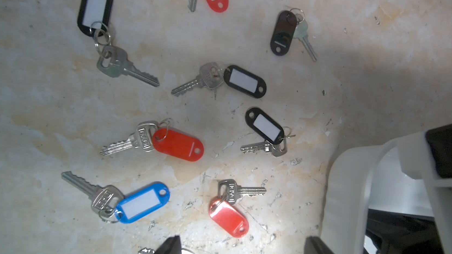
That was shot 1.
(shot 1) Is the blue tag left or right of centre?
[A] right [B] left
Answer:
B
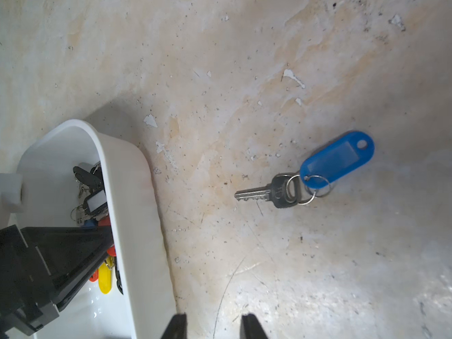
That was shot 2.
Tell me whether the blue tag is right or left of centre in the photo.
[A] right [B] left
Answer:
A
